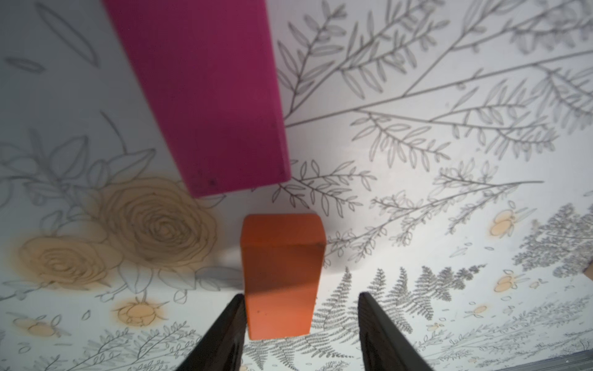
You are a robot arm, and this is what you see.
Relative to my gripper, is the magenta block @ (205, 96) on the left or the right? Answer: left
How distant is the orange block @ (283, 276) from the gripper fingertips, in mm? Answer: 23 mm
